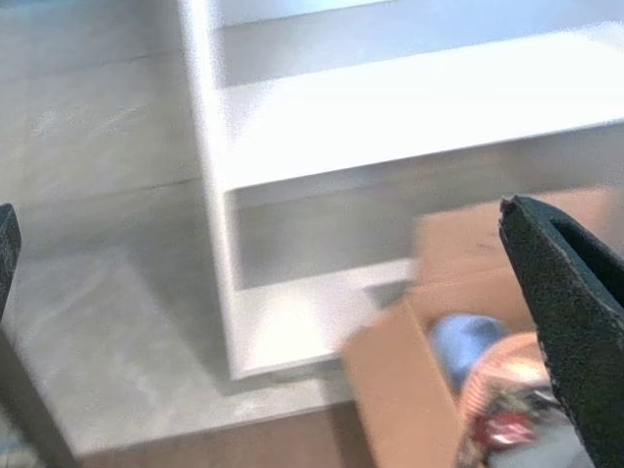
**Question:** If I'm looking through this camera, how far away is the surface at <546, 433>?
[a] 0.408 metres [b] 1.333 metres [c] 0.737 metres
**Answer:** c

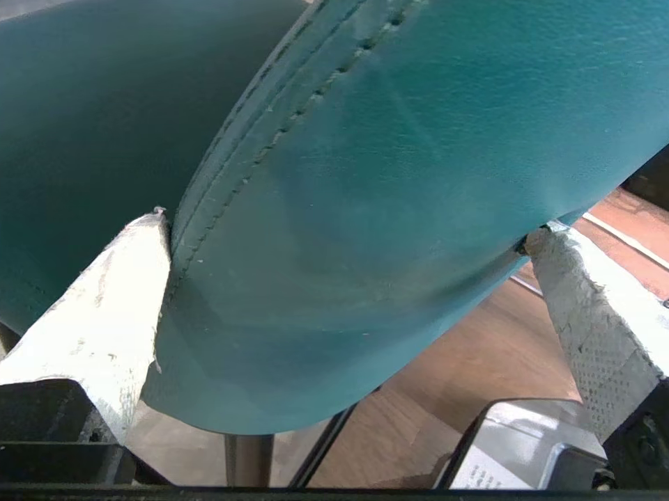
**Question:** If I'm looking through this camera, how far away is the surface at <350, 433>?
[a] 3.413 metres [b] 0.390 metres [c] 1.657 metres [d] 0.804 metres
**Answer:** d

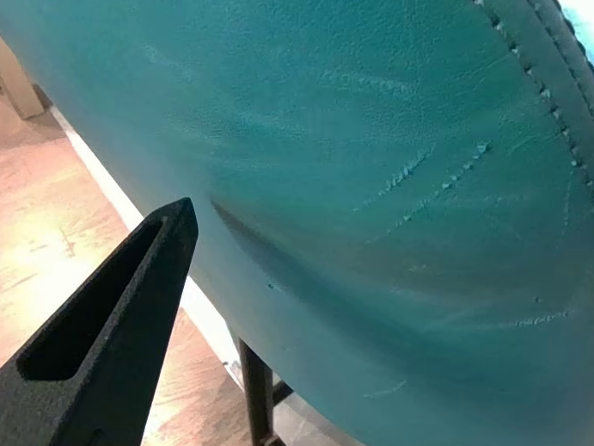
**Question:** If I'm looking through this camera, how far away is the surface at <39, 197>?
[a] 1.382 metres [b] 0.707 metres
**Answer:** a

